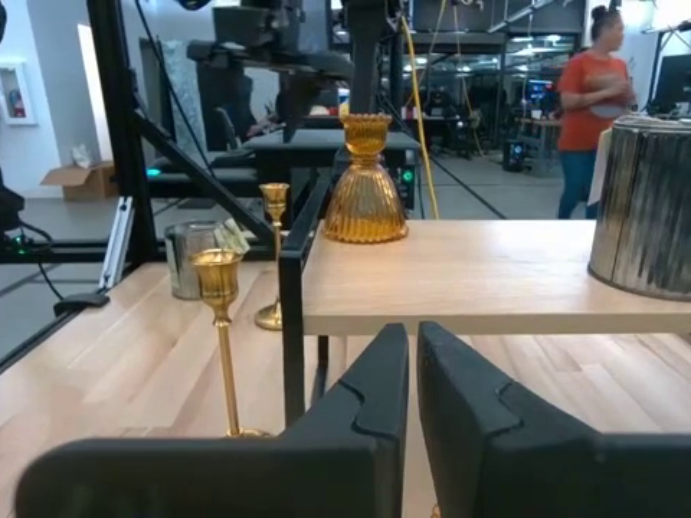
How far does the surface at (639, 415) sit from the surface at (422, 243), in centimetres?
24.2 centimeters
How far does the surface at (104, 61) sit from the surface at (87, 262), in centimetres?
28.7 centimeters
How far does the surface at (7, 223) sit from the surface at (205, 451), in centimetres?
79.1 centimeters
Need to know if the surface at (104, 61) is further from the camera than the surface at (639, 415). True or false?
True
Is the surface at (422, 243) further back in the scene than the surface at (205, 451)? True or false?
True
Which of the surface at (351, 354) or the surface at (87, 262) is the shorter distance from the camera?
The surface at (351, 354)
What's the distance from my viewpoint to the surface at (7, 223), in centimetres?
67.5 centimeters
